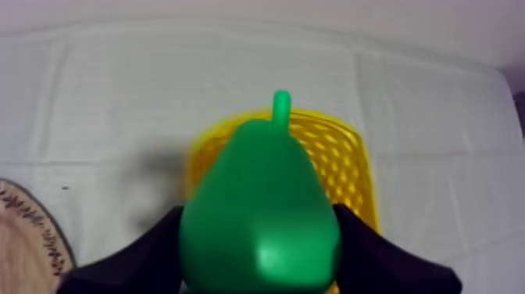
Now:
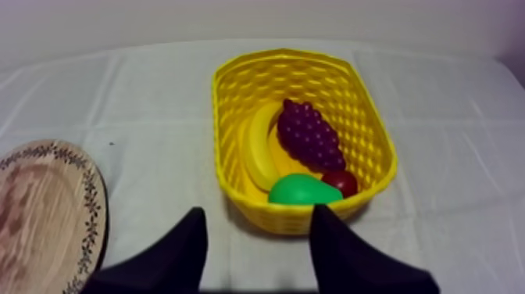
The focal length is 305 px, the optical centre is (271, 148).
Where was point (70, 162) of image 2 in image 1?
[24, 215]
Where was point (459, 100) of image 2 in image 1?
[456, 132]
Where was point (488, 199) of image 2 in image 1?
[453, 255]
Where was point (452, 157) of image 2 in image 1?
[433, 209]
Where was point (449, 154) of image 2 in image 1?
[431, 206]
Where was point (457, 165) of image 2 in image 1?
[435, 219]
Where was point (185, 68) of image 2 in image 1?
[145, 69]
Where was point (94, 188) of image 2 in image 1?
[59, 254]
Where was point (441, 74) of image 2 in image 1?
[445, 94]
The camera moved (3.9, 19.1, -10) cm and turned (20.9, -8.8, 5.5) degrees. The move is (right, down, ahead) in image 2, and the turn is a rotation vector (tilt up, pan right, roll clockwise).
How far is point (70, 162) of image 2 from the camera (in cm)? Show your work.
Match in image 1: (24, 215)
Lens distortion: too large to triangulate
Estimated depth ~ 36.8 cm
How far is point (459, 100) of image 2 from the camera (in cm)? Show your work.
Match in image 1: (456, 132)
Lens distortion: too large to triangulate
Estimated depth ~ 50.6 cm
